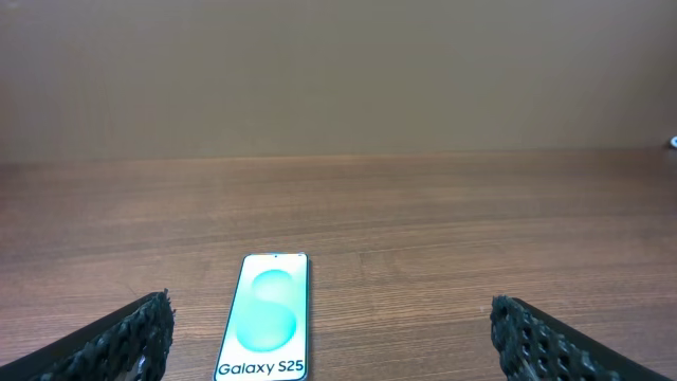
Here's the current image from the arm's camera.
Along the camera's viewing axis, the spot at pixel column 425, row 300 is 33 cm out.
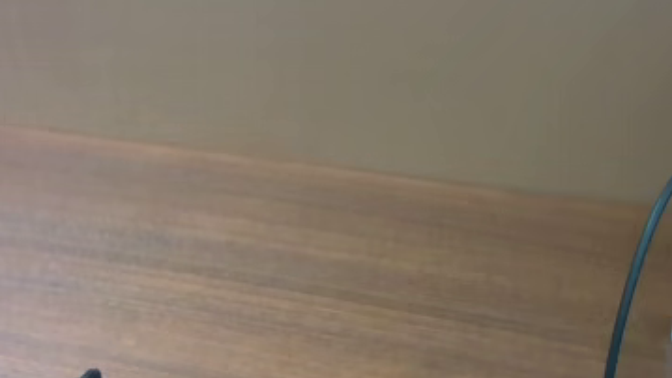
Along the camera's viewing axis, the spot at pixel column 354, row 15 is 59 cm out.
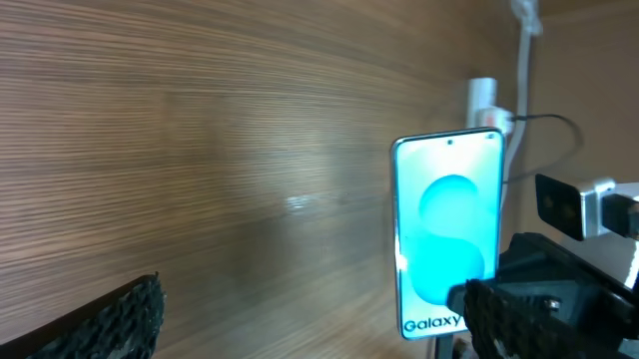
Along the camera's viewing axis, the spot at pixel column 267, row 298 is 29 cm out.
